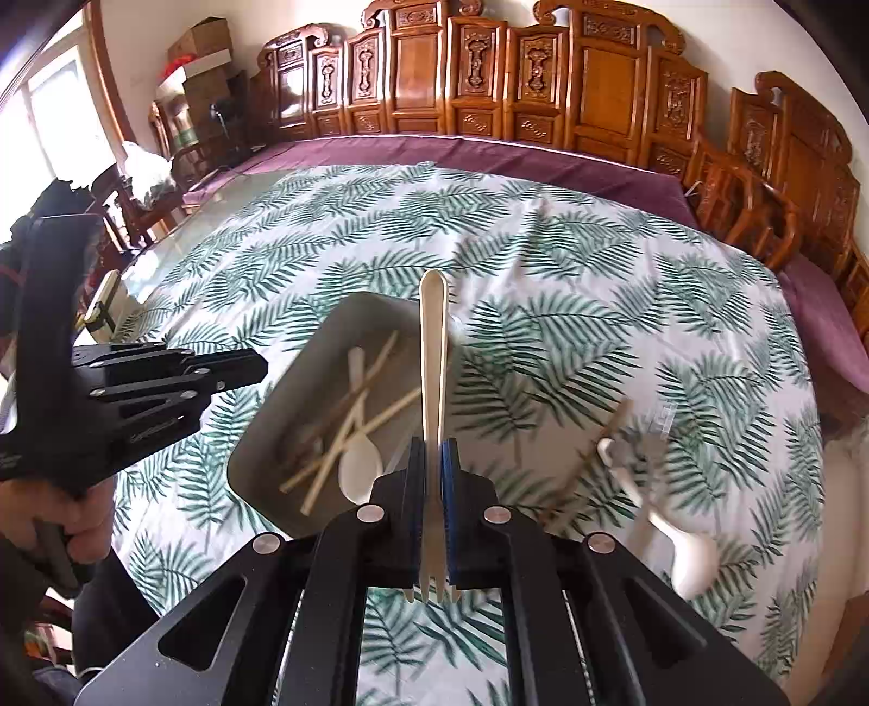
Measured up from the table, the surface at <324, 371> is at 1.6 centimeters.
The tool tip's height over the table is 12.7 centimeters.
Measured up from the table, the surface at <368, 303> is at 4.2 centimeters.
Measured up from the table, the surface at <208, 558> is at 0.0 centimeters.
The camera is 25.4 centimeters above the table.
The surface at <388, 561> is 17.4 centimeters above the table.
